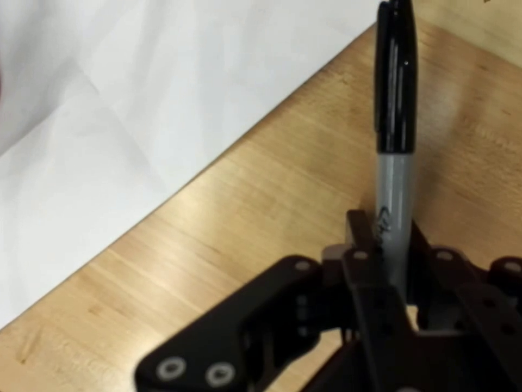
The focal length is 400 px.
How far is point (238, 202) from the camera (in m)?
0.188
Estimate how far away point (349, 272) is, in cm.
11.8
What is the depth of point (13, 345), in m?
0.217
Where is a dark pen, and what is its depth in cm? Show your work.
Pixel: (396, 30)
Opposite edges: (376, 148), (414, 149)
Apparent span = sqrt((414 - 376)^2 + (149 - 148)^2) = 38 px
Actual span ≈ 1.3 cm
Depth = focal length * actual span / apparent span = 400 * 1.3 / 38 = 13.7 cm
